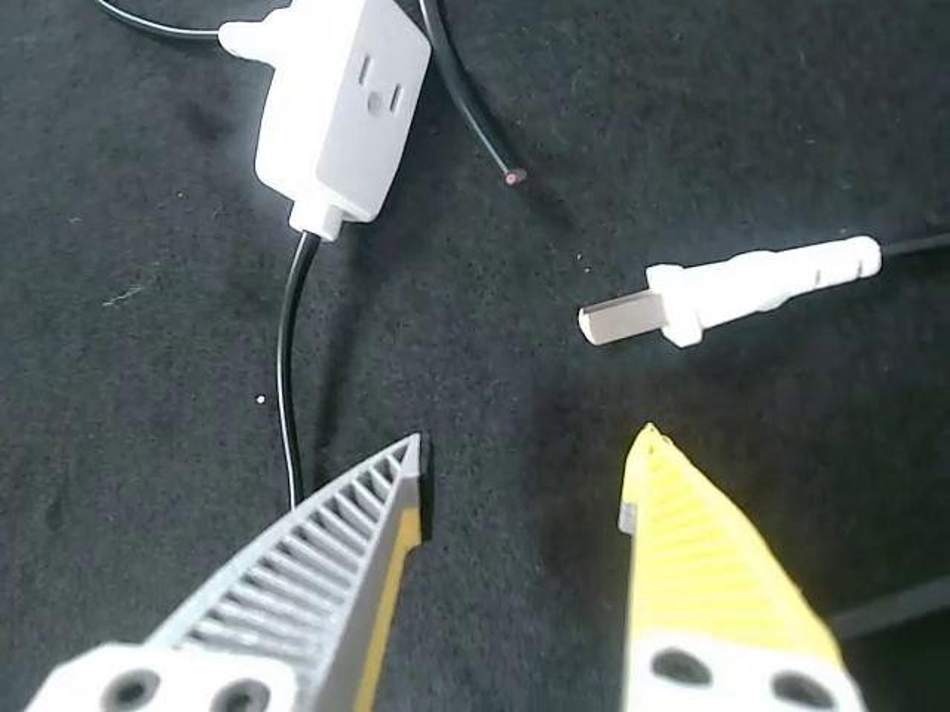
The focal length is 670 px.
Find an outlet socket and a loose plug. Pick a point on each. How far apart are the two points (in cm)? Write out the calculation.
Outlet socket: at (334, 103), depth ≈ 14.8 cm
Loose plug: at (729, 291), depth ≈ 12.7 cm
Offset across the image ≈ 8.9 cm
Depth offset = 14.8 − 12.7 = 2.1 cm
Straight-line distance = √(offset across the image² + depth offset²) = √(8.9² + 2.1²) = 9.1 cm
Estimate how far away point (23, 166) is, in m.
0.223
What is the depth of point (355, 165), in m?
0.157
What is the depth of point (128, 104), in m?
0.210
